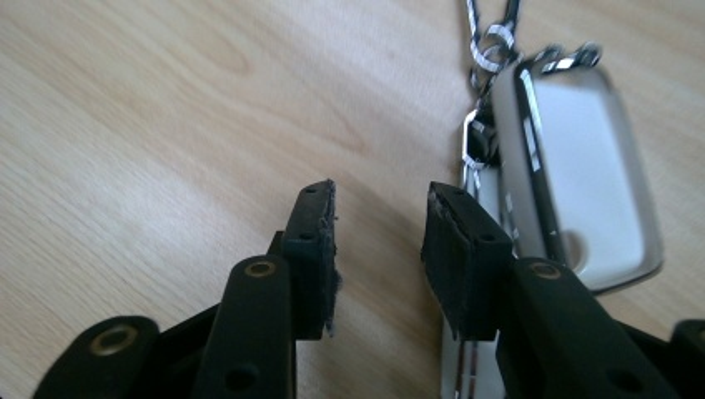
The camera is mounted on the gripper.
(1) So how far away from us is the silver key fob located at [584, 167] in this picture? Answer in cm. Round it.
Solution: Depth: 11 cm.
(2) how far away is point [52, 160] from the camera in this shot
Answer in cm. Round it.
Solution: Its depth is about 12 cm.
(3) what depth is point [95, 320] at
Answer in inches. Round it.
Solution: 5 in, roughly.
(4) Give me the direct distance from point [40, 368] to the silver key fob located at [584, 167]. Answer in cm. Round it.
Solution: approx 18 cm
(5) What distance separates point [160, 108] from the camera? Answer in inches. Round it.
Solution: I'd say 5 in.
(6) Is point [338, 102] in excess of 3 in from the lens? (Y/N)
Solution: Y
